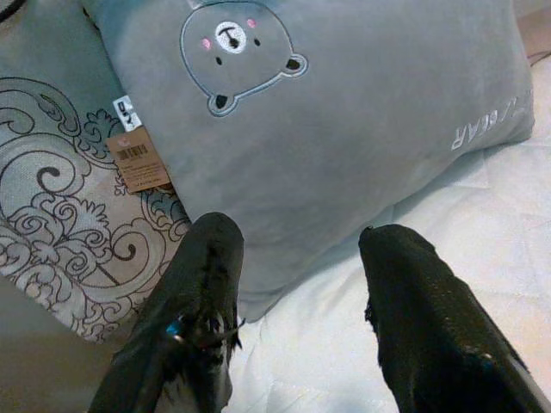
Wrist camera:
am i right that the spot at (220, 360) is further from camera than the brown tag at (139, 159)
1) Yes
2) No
2

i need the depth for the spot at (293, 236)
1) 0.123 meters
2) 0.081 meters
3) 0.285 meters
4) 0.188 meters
3

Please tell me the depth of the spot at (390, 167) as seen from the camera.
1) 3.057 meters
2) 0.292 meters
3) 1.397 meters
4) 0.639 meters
2

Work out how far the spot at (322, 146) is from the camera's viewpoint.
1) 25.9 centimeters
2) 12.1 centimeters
1

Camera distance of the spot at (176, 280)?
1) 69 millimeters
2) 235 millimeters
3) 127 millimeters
1

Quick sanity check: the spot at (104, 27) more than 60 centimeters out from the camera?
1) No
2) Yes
1

